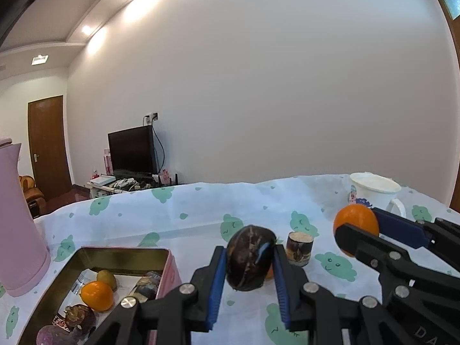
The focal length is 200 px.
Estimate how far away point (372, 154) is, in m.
1.046
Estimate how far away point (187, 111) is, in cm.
140.0
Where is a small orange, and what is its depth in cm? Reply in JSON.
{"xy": [359, 215], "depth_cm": 12.3}
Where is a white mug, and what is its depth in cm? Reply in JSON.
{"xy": [371, 191], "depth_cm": 26.0}
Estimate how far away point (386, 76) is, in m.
0.820
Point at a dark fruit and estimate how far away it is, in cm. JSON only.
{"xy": [250, 249], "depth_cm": 10.8}
